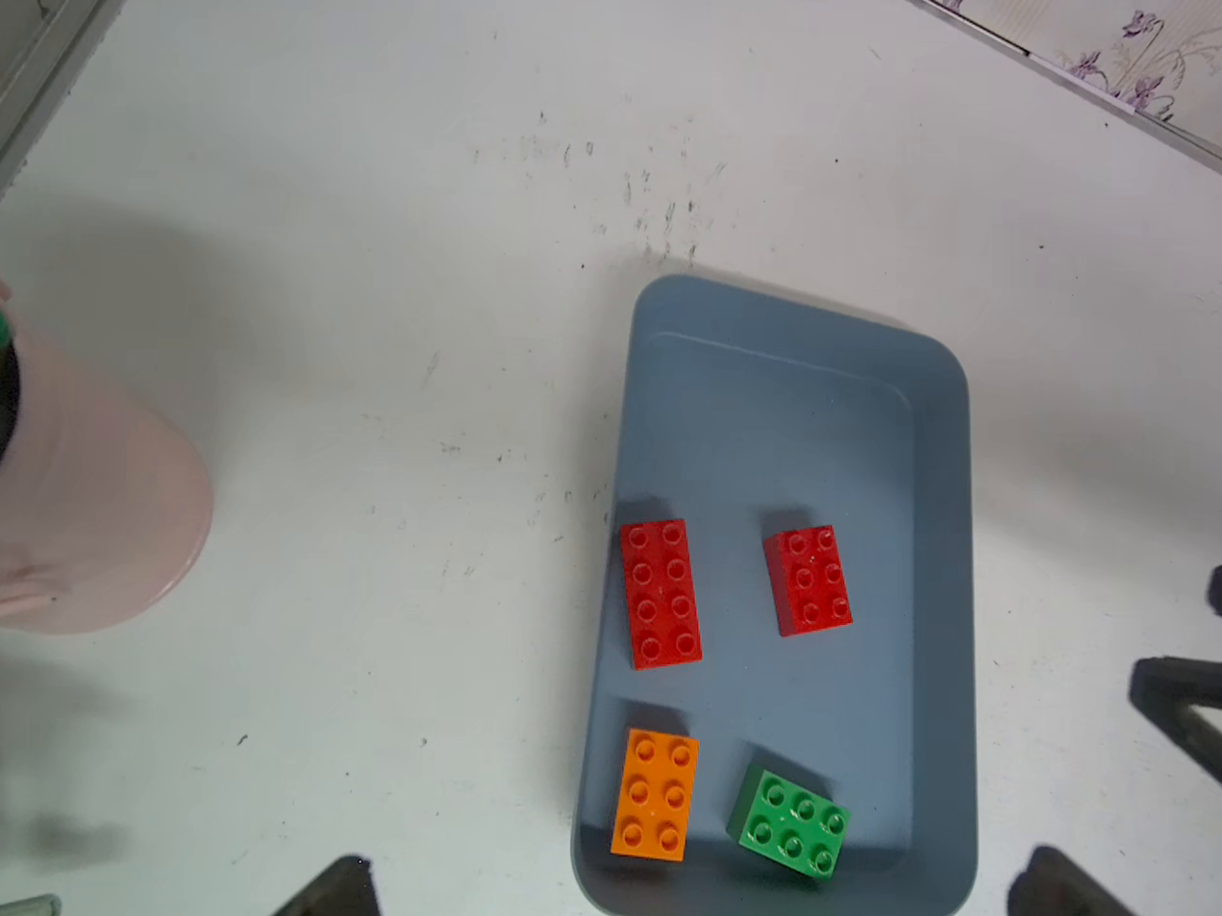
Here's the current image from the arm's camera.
Could you tell me the width of the orange brick at x=663, y=755, in inches? -> ~1.2 in
Figure out the length of the green brick at x=785, y=824. In inches, please. -> ~2.0 in
